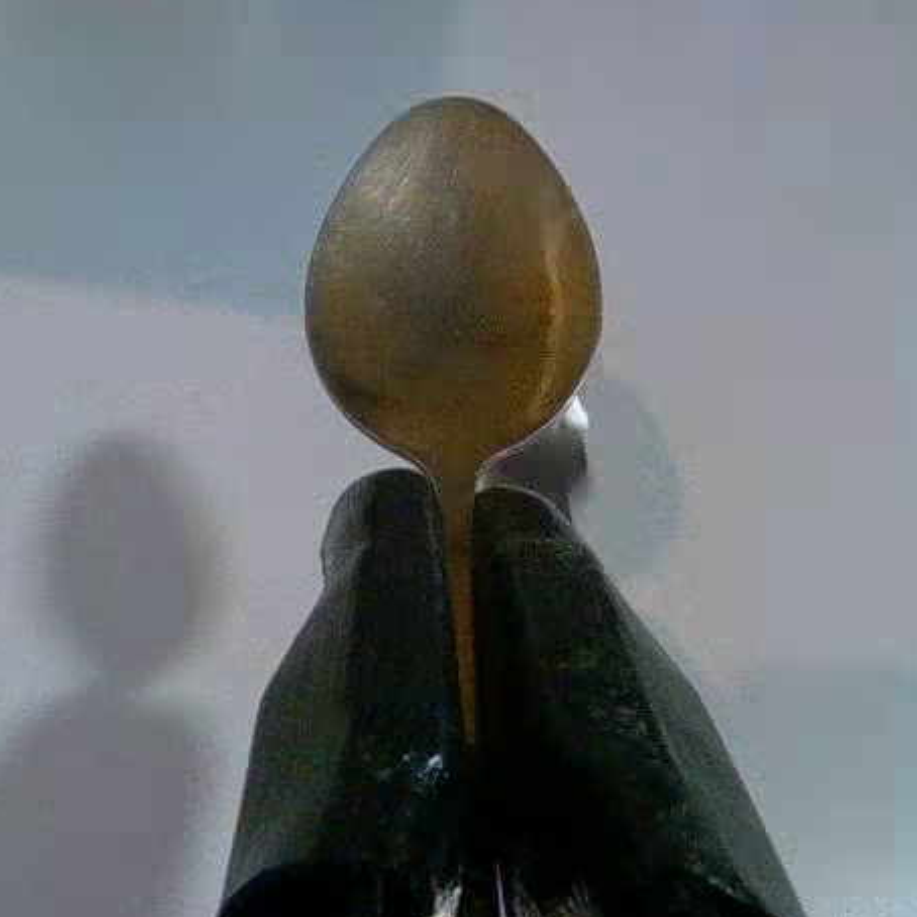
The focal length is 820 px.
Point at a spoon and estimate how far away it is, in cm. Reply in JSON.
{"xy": [453, 275], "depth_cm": 11.2}
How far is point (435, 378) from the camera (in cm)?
11.2
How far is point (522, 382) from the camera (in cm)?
11.2
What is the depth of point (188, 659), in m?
0.156
